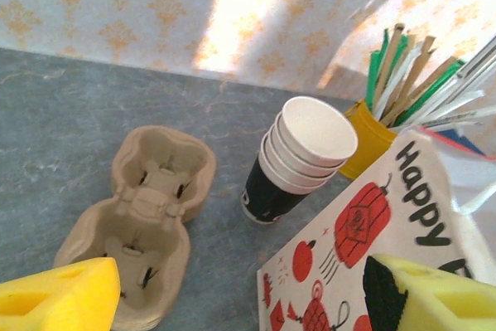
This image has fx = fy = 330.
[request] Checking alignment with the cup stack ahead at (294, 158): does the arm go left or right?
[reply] right
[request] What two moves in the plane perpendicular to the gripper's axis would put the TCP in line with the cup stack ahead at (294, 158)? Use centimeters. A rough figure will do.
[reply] right 5; down 7
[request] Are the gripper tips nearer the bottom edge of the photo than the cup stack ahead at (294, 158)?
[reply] yes
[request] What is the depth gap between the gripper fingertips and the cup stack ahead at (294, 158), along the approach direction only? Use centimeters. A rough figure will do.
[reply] 22
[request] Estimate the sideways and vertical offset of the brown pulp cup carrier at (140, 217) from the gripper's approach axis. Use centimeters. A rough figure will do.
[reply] left 9; down 12
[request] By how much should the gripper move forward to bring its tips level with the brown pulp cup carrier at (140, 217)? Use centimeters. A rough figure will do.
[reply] 18
